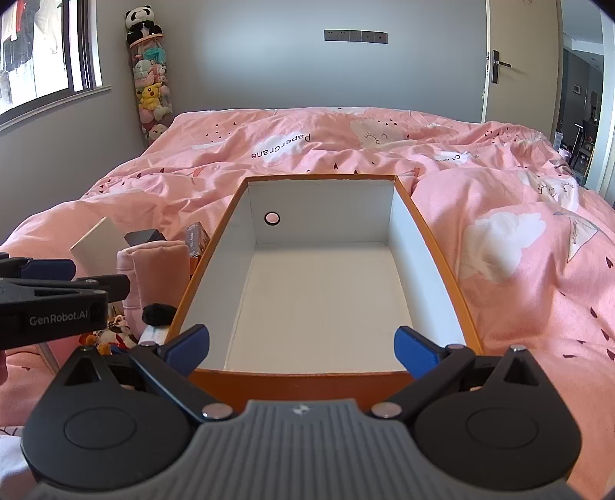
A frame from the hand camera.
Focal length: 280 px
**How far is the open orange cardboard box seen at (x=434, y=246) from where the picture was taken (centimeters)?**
The depth is 26.8 cm.

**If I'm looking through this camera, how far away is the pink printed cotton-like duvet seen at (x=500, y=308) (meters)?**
Its depth is about 0.263 m.

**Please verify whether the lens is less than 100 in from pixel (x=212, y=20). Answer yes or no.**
Yes

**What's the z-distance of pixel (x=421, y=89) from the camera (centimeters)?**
About 153.9 cm.

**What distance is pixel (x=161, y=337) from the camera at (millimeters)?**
Somewhere near 225 mm.

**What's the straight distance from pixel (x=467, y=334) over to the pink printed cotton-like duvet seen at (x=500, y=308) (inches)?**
I'd say 4.9 in.

